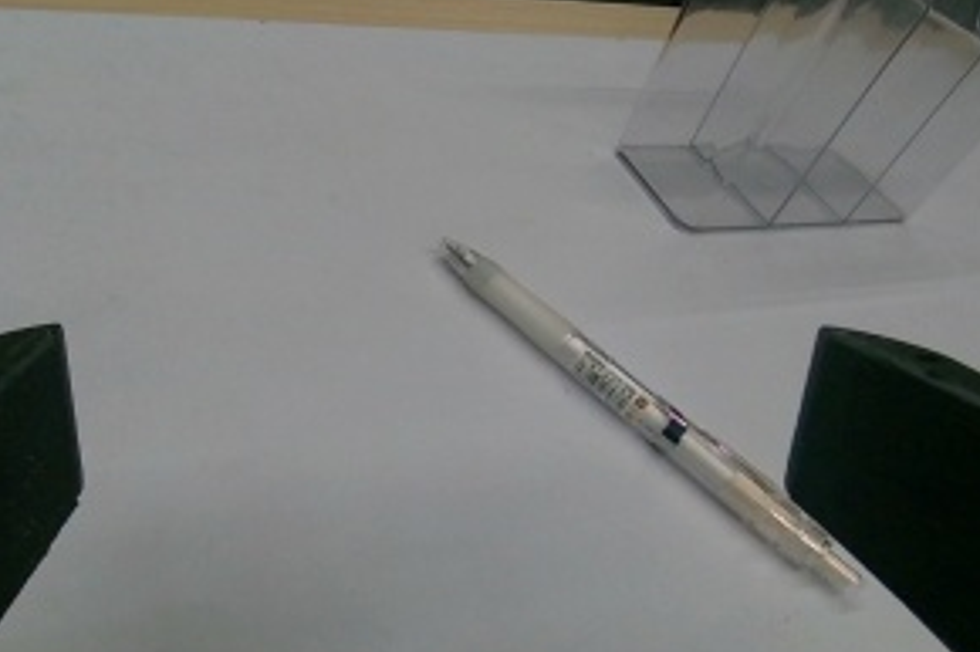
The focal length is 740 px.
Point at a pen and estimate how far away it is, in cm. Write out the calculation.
Pixel: (701, 454)
Edges: (449, 241), (853, 584)
Size in pixels = √((853 − 449)² + (584 − 241)²) = 530 px
Real size ≈ 14.9 cm
Depth = focal length × real size / size in pixels = 740 × 14.9 / 530 = 20.8 cm
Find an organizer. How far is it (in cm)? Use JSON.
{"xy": [849, 59], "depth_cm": 24.1}
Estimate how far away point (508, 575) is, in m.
0.174
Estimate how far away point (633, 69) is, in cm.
38.3
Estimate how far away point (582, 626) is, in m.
0.169
